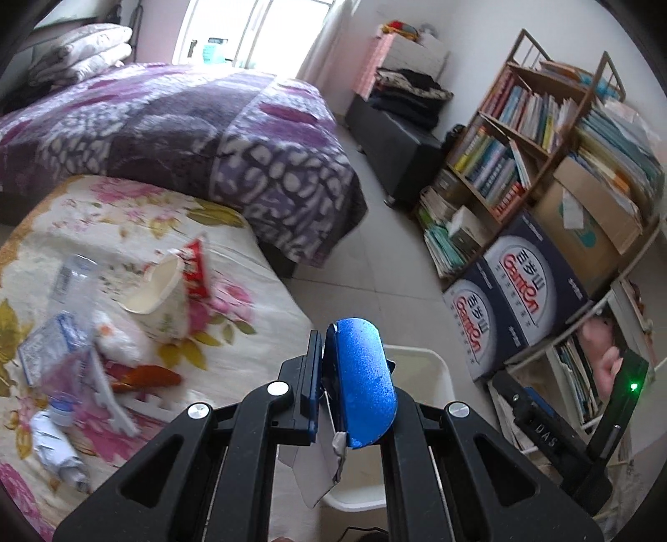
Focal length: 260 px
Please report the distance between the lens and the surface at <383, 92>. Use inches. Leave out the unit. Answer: 53.2
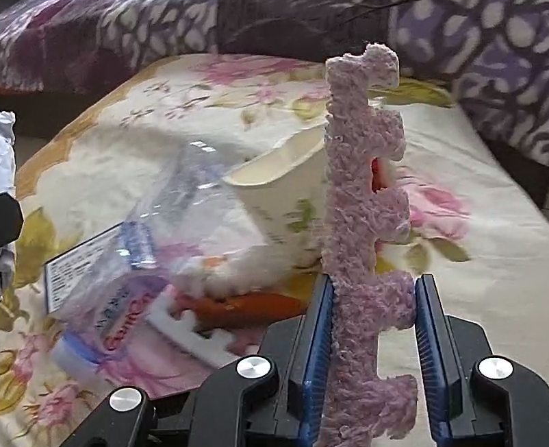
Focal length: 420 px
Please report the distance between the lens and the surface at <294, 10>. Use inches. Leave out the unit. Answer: 19.9
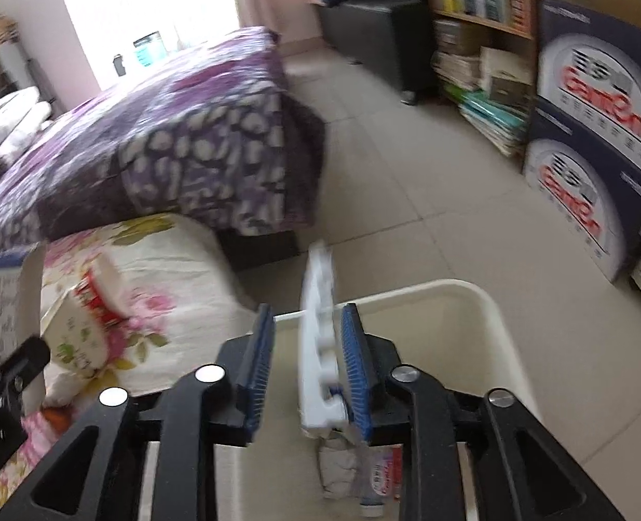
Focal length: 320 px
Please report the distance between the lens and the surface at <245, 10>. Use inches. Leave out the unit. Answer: 65.5
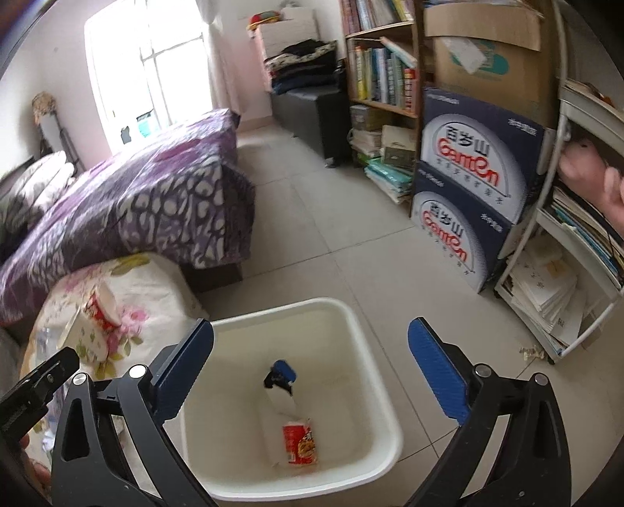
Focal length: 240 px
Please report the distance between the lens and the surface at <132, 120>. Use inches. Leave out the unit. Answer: 68.1
